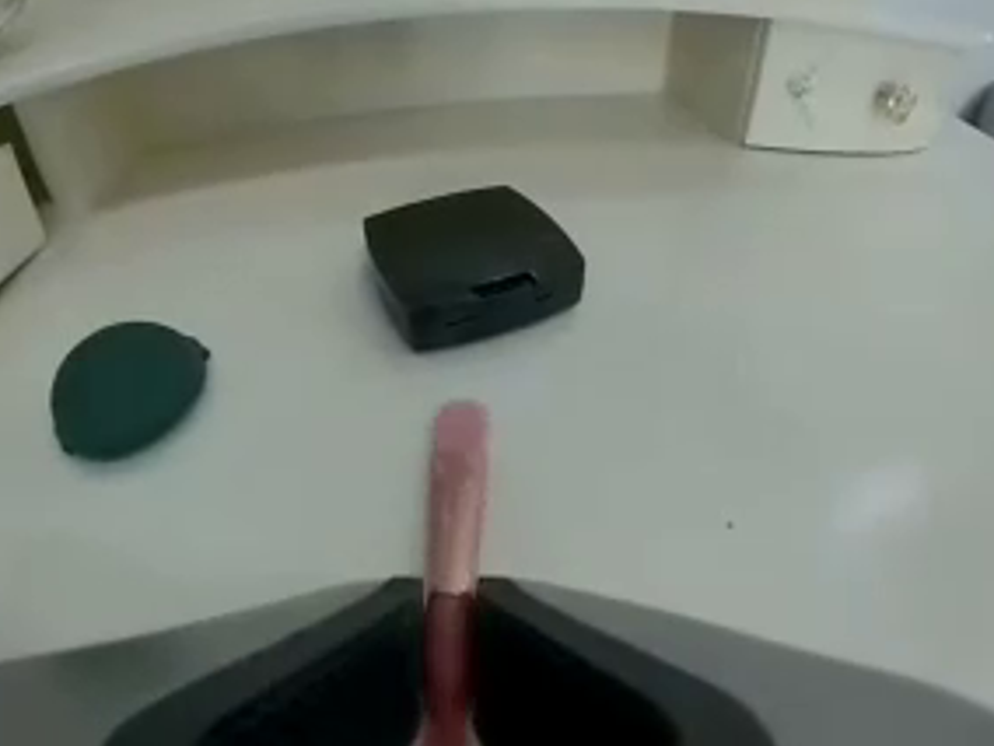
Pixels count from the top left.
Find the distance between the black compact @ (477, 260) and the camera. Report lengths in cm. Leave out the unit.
17.3
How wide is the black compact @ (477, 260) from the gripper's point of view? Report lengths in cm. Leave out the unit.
6.7
